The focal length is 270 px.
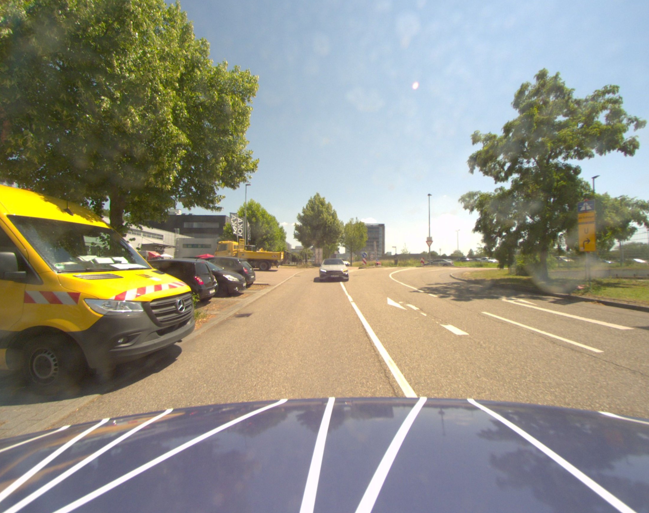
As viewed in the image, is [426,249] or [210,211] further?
[426,249]

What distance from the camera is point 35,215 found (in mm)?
3775

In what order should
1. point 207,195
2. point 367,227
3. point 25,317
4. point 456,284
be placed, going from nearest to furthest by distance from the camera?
point 25,317 → point 207,195 → point 456,284 → point 367,227

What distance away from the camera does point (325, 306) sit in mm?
9232

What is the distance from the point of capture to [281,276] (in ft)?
70.7

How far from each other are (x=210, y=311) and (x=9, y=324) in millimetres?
5686

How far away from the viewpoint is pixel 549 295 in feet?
31.4

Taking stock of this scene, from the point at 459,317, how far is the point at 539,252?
629cm

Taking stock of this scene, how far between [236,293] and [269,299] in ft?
4.23

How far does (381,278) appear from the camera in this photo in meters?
19.5

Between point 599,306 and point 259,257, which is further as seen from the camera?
point 259,257

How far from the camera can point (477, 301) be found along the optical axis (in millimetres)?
9959

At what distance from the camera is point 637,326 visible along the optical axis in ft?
19.5

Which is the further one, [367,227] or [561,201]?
[367,227]

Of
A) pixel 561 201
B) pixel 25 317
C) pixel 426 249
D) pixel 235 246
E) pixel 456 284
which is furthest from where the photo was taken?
pixel 426 249

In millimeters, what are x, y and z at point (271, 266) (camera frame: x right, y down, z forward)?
(-5138, 1002, 26307)

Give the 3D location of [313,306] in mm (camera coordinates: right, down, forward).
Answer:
(-400, 1714, 9162)

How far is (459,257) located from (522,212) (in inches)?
2878

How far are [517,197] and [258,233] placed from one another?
39.2 meters

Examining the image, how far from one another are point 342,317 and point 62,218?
20.4 ft

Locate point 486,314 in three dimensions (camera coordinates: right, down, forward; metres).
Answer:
(4.75, 1.70, 7.79)

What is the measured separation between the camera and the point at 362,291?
13.1m

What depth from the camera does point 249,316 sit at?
26.6 ft
